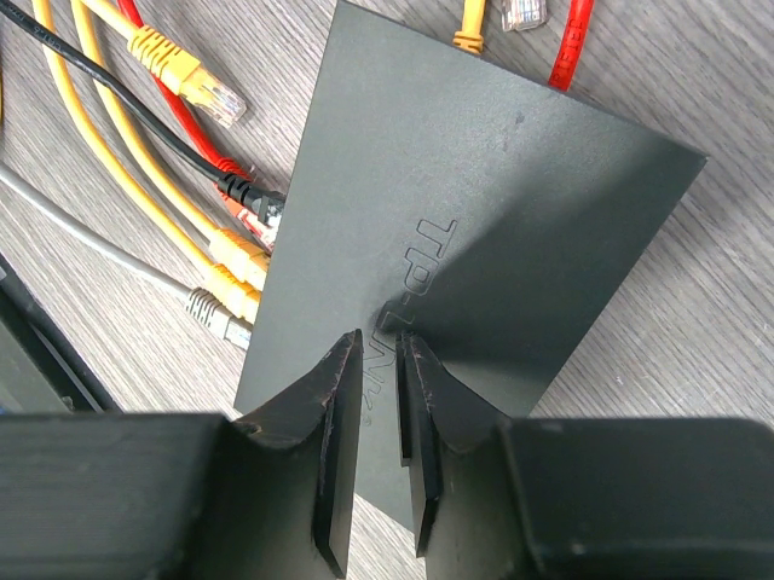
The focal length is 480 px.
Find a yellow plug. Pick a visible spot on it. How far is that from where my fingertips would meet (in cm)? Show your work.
Where the fingertips would meet: at (379, 346), depth ≈ 14.9 cm
Yellow plug: at (246, 260), depth ≈ 18.4 cm
Ahead = object depth − fingertip depth = 18.4 − 14.9 = 3.5 cm
Right of the fingertips ≈ -5.3 cm
Down from the fingertips ≈ -2.9 cm
Straight-line distance = √(ahead² + right² + down²) = √(3.5² + (-5.3)² + (-2.9)²) = 7.0 cm
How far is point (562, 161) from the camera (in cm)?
11.5
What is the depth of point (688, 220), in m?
0.140
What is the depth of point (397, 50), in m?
0.122
